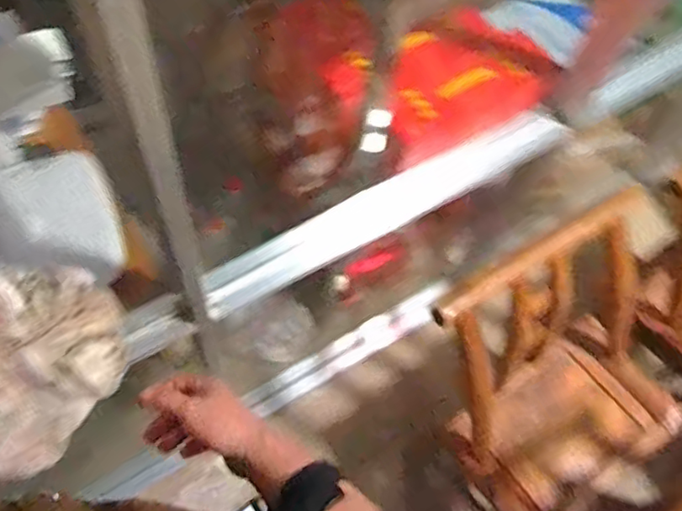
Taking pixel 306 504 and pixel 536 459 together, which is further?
pixel 536 459

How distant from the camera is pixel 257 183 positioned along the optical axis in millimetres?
1458

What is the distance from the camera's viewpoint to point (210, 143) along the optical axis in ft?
4.765

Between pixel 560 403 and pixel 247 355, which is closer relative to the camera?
pixel 560 403

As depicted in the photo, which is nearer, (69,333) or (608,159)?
(69,333)

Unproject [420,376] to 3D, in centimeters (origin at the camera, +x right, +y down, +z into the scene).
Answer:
(18.8, 29.1, 147.3)

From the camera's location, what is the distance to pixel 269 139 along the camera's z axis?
1.441 m

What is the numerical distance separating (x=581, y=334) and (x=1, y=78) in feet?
3.614

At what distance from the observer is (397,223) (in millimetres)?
960

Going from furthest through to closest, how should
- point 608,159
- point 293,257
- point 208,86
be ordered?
point 608,159 → point 208,86 → point 293,257

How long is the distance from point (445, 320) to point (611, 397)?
526 mm

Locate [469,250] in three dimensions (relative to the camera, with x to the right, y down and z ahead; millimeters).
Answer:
(322, -14, 1558)

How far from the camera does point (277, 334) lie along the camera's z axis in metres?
1.441

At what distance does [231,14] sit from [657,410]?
1193 mm

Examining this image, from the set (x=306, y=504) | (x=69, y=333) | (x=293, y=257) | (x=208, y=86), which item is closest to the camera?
(x=306, y=504)

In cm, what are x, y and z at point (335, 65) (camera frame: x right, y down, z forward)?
(-1.2, -43.0, 137.7)

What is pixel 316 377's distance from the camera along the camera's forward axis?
1.482 m

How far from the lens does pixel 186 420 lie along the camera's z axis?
1.598 feet

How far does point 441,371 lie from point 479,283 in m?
0.593

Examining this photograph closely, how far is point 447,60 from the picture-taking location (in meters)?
1.191

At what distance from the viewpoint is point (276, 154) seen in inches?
57.04

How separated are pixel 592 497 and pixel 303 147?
928mm

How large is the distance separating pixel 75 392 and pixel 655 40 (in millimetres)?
1291
